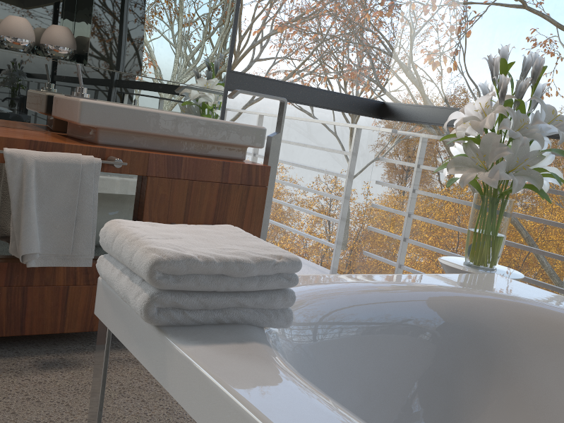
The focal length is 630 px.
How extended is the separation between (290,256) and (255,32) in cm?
1359

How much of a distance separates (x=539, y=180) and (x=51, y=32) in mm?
1876

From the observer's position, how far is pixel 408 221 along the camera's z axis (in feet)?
26.4

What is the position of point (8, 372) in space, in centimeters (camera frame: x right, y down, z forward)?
(-84, 50, 192)

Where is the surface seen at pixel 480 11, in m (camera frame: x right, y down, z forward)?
(1.66, -1.67, 5.30)

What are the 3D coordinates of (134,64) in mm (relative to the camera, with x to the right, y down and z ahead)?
(-600, -597, 2565)

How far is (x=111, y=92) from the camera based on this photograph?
2.55 m

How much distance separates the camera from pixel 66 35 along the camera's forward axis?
2.45m

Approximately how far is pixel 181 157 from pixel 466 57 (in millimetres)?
3789

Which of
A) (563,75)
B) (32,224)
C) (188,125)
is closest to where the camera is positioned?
(32,224)

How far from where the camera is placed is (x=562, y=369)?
159cm

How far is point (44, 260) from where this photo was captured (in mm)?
1983

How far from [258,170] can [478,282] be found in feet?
3.23

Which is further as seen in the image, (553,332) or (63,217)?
(63,217)

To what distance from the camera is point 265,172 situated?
8.14ft

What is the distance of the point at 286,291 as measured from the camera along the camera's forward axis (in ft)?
3.86

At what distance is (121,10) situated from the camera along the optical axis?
249 centimetres

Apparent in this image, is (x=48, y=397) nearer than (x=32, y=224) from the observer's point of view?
Yes

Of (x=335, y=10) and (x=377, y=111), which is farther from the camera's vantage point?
(x=335, y=10)

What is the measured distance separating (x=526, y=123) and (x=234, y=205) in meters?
1.09

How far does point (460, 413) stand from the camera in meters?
1.59

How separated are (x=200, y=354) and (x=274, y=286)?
0.23 metres

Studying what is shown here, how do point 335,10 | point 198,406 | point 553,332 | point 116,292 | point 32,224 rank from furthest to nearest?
point 335,10 > point 32,224 > point 553,332 > point 116,292 > point 198,406
